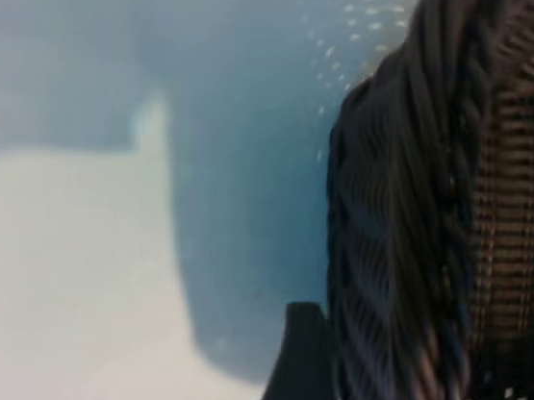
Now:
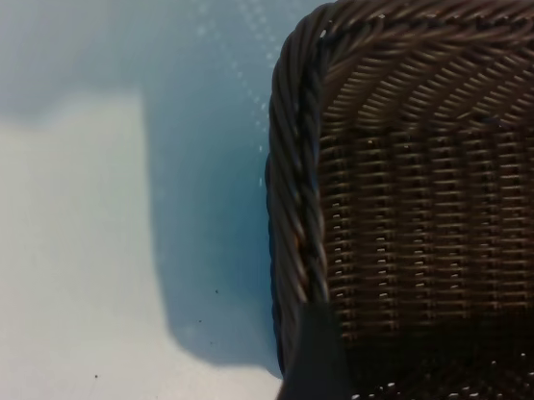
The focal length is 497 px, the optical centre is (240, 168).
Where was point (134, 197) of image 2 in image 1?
[157, 278]
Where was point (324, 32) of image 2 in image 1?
moved
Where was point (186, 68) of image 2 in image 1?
[255, 55]
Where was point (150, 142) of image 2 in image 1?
[188, 187]
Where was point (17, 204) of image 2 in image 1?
out of view
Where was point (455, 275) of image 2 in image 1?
out of view
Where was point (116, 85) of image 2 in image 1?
[130, 86]
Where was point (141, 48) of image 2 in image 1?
[178, 17]
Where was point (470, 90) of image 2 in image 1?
out of view
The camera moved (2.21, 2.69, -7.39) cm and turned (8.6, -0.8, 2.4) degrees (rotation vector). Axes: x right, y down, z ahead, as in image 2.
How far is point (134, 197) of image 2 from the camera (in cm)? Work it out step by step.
Same point in image 1: (157, 278)
Lens distortion: small
With the camera's turn undone = (157, 278) rotated by (-8.6, 0.8, -2.4) degrees = (167, 363)
Disparity in y = 363 - 197 = 166 px
Pixels from centre = 363 - 168 = 195 px
Depth = (focal length * move down - pixels from centre * move ahead) / disparity = (497 * 2.69 - 195 * (-7.39)) / 166 = (1336.93 - (-1441.05)) / 166 = 2777.98 / 166 = 16.7 cm
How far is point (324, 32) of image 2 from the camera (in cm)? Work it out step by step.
Same point in image 1: it moved, so can't triangulate
Depth by eye: about 12.3 cm
